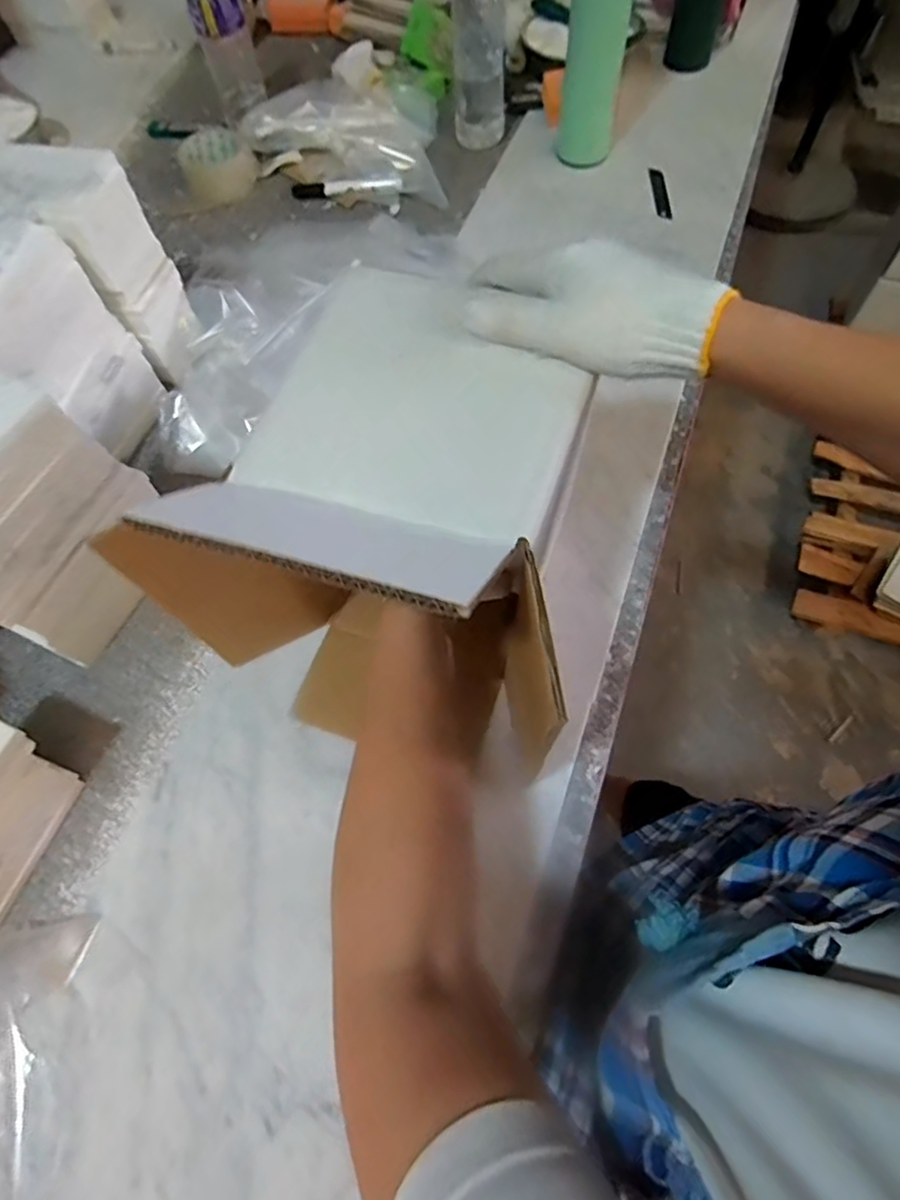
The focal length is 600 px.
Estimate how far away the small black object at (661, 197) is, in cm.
74.5
